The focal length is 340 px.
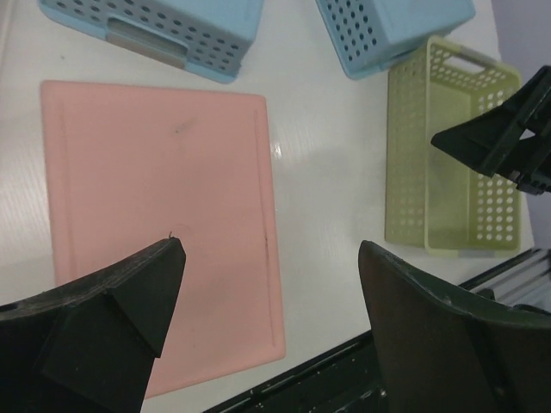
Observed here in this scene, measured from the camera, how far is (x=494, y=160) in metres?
0.307

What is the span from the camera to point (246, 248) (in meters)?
0.318

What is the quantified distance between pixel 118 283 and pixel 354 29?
0.442 m

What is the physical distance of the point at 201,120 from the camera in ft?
0.994

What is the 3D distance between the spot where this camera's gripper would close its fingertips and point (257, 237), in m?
0.175

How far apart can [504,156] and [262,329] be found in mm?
275

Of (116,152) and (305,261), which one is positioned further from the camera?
(305,261)

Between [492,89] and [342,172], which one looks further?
[492,89]

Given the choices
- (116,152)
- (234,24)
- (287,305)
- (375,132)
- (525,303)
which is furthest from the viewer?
(525,303)

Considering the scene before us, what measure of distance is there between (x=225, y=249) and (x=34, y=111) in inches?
8.91

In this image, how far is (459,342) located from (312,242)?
0.383m

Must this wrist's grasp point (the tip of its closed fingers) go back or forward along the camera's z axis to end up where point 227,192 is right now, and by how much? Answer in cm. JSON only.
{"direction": "forward", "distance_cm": 16.2}

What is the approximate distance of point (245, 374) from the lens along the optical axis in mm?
405

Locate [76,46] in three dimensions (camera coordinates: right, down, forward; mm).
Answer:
(-200, -162, 340)

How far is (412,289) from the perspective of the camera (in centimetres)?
8.8

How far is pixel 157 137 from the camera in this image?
28.7 centimetres

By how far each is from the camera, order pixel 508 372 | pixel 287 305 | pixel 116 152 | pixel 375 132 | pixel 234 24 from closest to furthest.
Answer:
pixel 508 372 → pixel 116 152 → pixel 234 24 → pixel 287 305 → pixel 375 132

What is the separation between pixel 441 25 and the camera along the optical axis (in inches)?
17.36

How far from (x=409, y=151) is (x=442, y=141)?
9.2 centimetres

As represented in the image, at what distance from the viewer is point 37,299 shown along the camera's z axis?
8.2 cm

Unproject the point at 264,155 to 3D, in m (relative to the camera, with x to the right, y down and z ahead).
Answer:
(-0.011, -0.051, 0.330)

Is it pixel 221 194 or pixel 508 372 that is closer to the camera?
pixel 508 372

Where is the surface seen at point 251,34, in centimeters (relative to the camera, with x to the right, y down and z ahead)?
(-2.3, -16.9, 33.1)

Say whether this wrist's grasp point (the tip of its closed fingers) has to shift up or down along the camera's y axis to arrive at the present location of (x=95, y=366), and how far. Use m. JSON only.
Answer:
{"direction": "down", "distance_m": 0.022}

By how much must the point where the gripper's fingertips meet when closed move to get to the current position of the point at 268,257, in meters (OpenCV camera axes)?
(-0.003, 0.031, 0.178)

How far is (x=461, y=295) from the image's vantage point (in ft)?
0.276

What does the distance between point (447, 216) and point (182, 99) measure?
1.459 feet
